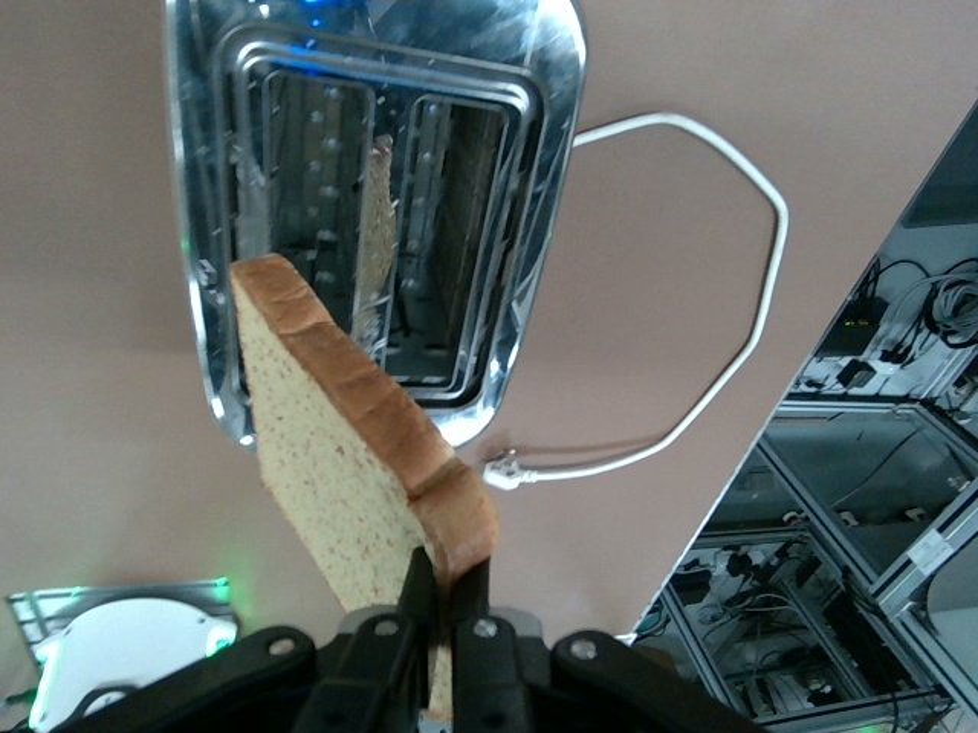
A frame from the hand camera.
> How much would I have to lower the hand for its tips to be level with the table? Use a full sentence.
The fingertips are 0.321m off the table.
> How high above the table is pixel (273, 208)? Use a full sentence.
Relative to the table, the height of pixel (273, 208) is 0.176m.
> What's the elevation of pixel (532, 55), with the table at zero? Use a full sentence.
Measured up from the table, pixel (532, 55) is at 0.181m.
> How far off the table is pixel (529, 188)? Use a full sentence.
Measured up from the table, pixel (529, 188) is at 0.182m.
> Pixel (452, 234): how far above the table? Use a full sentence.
Pixel (452, 234) is 0.142m above the table.
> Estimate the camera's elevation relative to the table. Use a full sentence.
The lens's height over the table is 0.414m.
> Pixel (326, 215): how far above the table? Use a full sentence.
Measured up from the table, pixel (326, 215) is at 0.166m.
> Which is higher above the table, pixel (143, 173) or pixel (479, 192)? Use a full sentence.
Of pixel (143, 173) and pixel (479, 192), pixel (479, 192) is higher.
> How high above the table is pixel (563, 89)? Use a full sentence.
Measured up from the table, pixel (563, 89) is at 0.180m.
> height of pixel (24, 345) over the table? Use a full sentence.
Measured up from the table, pixel (24, 345) is at 0.000m.
